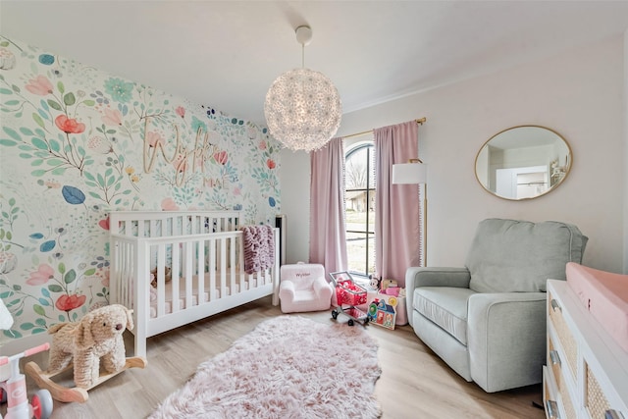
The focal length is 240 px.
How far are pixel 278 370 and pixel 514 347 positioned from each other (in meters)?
1.41

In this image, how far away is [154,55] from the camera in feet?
6.50

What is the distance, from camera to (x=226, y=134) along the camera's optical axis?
124 inches

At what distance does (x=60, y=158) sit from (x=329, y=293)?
8.83ft

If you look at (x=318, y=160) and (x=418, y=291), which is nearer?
(x=418, y=291)

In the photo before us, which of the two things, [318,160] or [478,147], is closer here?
[478,147]

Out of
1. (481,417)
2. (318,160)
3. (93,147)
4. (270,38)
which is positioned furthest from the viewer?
(318,160)

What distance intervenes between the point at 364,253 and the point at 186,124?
2.67m

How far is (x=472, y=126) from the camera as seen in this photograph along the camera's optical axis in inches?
90.6

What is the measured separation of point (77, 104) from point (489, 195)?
3697 millimetres

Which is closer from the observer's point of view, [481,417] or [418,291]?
[481,417]

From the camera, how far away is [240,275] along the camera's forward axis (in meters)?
2.47

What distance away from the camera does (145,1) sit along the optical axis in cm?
146

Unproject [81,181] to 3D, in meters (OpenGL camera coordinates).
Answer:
(-2.00, 0.24, -2.09)

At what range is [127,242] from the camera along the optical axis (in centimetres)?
190

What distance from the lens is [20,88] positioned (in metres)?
1.83

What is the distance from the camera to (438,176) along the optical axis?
2.49 meters

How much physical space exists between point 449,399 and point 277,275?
186 cm

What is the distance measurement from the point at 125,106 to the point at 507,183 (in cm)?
358

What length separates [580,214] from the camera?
1.86 m

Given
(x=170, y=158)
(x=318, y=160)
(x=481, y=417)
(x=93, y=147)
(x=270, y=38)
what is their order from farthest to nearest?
(x=318, y=160) > (x=170, y=158) > (x=93, y=147) > (x=270, y=38) > (x=481, y=417)

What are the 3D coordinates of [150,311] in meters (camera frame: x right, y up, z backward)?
(-1.25, -0.78, -1.87)

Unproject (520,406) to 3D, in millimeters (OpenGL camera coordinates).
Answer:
(1138, -1086, -1341)
